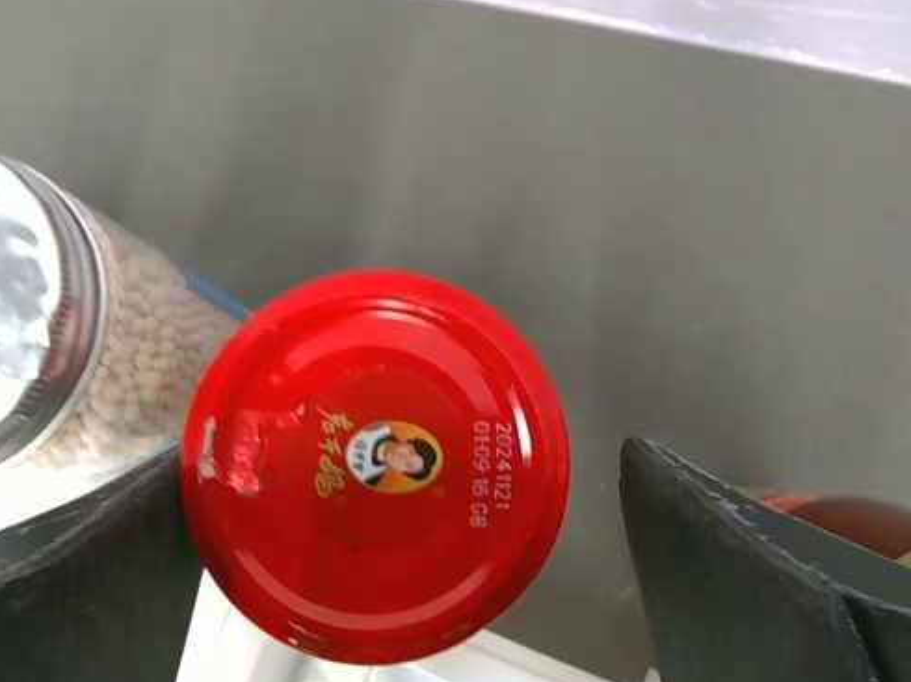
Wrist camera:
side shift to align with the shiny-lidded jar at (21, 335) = Left 6.0 centimeters
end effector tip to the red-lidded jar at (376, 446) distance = 2.9 centimeters
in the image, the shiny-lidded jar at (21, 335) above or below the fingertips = Above
